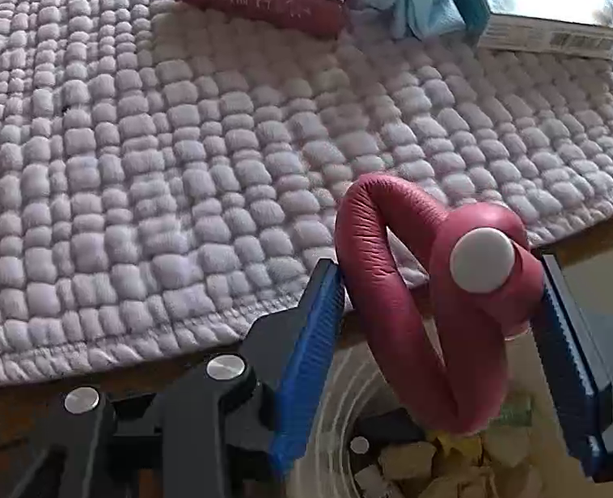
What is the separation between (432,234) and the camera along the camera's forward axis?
111mm

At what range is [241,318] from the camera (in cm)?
14.9

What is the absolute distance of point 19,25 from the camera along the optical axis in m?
0.19

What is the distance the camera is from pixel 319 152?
17.0 centimetres

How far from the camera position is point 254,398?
0.276 feet

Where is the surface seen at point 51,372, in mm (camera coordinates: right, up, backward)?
(-81, -41, -139)

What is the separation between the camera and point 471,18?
0.19m

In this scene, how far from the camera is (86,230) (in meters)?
0.16

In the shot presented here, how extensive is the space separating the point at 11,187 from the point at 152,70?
0.07 meters

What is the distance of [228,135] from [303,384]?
107 millimetres

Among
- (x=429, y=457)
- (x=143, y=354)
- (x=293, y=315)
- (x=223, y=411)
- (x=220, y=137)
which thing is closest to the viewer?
(x=223, y=411)

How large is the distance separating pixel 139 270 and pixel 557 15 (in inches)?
7.68

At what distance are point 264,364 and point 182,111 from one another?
0.12 m

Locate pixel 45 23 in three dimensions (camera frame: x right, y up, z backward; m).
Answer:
(-0.128, 0.094, -0.192)

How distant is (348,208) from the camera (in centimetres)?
12.1

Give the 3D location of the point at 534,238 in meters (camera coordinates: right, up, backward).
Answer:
(0.080, 0.002, -0.164)

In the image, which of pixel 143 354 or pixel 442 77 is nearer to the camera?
pixel 143 354

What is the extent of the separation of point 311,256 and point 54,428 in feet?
0.32

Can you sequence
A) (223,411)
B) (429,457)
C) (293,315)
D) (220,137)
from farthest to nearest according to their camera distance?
1. (429,457)
2. (220,137)
3. (293,315)
4. (223,411)

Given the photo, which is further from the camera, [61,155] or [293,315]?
[61,155]

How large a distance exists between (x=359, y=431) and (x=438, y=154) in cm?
28.9

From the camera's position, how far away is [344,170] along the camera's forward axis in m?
0.17

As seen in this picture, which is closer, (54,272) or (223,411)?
(223,411)
